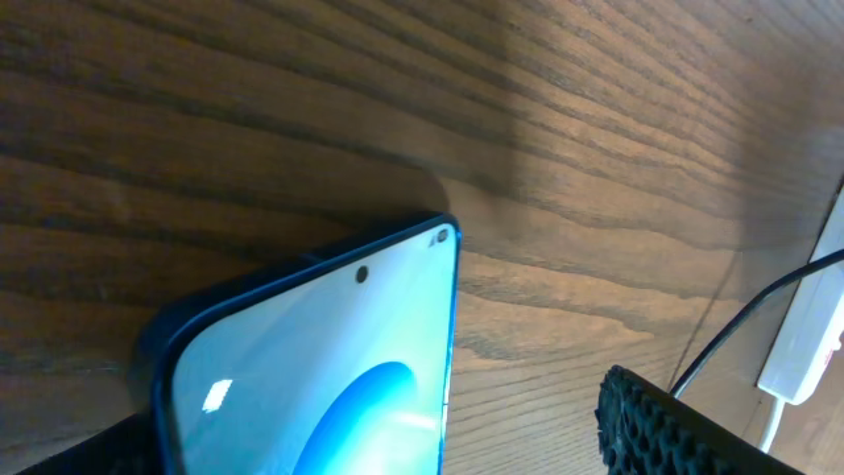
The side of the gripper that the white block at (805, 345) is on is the right.
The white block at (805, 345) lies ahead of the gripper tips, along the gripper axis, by 17.5 centimetres.
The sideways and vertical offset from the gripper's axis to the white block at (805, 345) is 27.9 centimetres right and 13.5 centimetres down.
